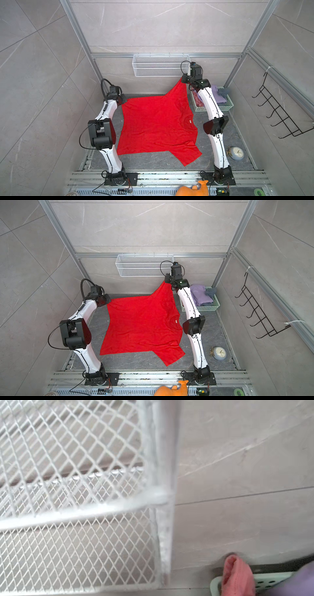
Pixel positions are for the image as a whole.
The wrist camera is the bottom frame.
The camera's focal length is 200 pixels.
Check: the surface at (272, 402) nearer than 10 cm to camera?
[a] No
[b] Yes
a
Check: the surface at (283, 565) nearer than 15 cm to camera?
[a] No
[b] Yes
a
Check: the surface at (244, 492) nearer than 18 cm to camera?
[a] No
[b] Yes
a
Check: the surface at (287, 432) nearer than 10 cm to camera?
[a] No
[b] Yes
a
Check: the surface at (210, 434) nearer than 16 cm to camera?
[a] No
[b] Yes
a
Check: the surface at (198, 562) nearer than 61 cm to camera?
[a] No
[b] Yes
b
